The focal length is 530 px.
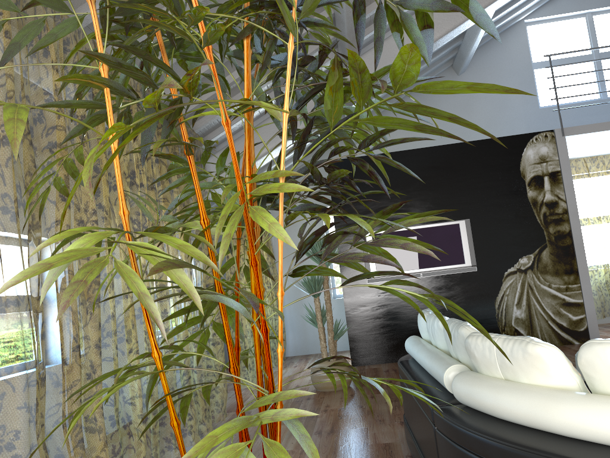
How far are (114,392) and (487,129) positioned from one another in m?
8.23

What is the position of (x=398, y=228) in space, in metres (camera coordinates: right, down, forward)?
(0.18, 0.00, 1.01)

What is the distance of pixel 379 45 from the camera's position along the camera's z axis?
1.04 m

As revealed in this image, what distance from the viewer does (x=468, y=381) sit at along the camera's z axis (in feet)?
6.15

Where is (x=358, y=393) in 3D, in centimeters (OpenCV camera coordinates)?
(50, 153, 491)

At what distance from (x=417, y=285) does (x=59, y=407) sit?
19.8ft

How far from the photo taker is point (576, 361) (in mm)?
3738

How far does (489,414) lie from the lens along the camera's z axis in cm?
176

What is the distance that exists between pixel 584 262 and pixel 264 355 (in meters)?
6.23

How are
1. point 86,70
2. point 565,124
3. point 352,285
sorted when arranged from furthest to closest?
point 565,124
point 86,70
point 352,285

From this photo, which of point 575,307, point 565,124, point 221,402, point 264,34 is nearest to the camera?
point 264,34

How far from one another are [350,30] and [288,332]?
502cm

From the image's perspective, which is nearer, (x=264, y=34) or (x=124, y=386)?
(x=264, y=34)

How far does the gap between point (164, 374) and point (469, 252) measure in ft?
19.3

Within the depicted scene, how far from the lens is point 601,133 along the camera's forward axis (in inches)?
259

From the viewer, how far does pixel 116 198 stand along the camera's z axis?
7127 mm

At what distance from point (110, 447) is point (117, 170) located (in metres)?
5.84

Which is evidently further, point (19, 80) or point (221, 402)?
point (221, 402)

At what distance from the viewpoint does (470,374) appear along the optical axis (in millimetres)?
1910

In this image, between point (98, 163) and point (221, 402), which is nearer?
point (98, 163)

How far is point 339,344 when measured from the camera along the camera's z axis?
819 centimetres

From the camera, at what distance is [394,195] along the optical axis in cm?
666

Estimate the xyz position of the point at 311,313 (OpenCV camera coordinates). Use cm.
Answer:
(7, 87, 542)
